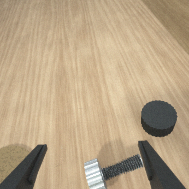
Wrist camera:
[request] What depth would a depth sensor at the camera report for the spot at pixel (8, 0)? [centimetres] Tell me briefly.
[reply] Depth: 69.9 centimeters.
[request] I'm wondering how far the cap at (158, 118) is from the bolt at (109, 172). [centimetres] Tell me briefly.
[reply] Close to 9.1 centimeters.
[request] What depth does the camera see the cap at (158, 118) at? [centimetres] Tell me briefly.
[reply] Somewhere near 20.8 centimeters.
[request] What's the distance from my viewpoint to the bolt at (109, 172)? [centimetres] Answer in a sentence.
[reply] I'd estimate 17.7 centimeters.
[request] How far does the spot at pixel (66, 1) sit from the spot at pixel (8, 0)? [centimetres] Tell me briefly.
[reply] About 29.1 centimeters apart.
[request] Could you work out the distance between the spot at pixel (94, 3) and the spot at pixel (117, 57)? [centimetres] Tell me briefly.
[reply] Just about 29.0 centimeters.
